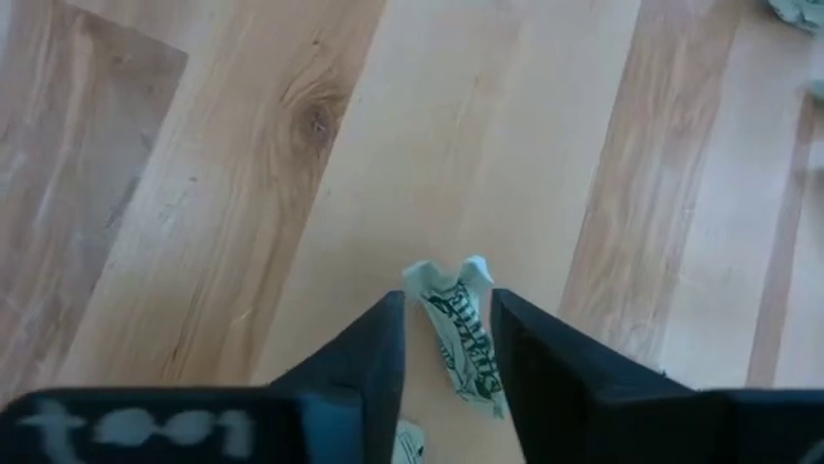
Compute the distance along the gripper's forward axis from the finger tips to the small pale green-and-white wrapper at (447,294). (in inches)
0.5
